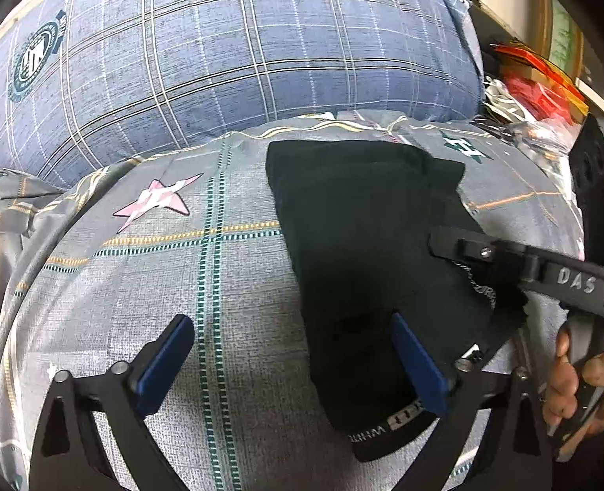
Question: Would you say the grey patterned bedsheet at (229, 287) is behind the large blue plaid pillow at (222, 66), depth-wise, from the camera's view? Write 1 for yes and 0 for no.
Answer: 0

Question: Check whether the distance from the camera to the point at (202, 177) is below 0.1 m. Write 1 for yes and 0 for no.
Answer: 0

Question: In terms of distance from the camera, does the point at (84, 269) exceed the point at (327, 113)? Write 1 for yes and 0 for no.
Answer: 0

